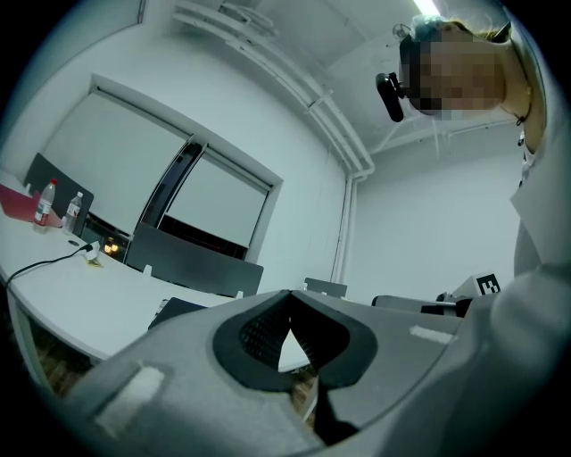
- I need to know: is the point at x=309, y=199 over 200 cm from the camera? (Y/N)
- N.
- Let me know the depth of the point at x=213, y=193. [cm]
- 95.9 cm.
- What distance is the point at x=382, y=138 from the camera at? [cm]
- 190.4 cm.
